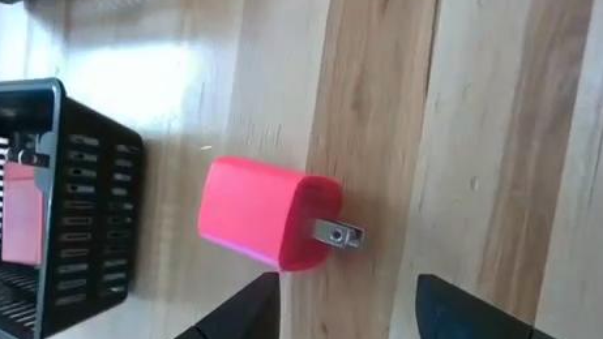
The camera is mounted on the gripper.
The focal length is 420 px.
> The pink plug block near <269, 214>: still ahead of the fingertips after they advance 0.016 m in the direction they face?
Yes
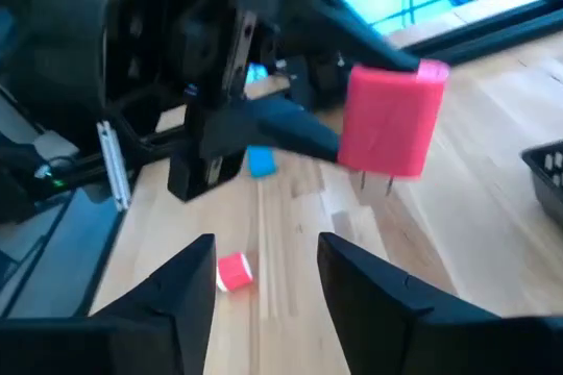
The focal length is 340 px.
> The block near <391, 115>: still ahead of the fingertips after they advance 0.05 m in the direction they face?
No
